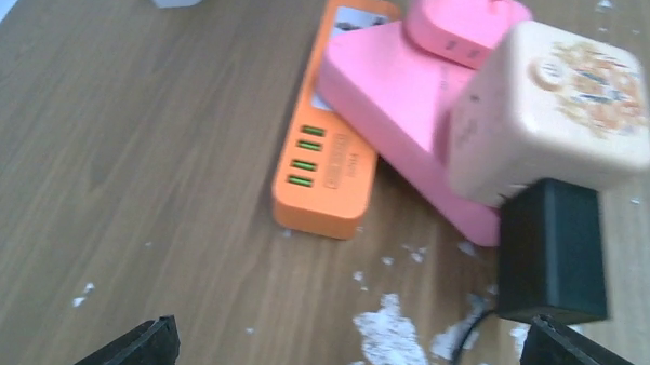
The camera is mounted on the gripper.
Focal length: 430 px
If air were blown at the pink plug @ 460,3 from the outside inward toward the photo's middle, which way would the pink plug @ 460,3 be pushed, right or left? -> left
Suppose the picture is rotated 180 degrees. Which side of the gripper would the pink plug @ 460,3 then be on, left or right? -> left
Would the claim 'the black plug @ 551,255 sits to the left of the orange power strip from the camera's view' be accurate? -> no
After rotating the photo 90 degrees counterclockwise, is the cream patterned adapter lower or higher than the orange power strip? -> higher
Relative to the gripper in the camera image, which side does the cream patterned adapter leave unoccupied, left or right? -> left
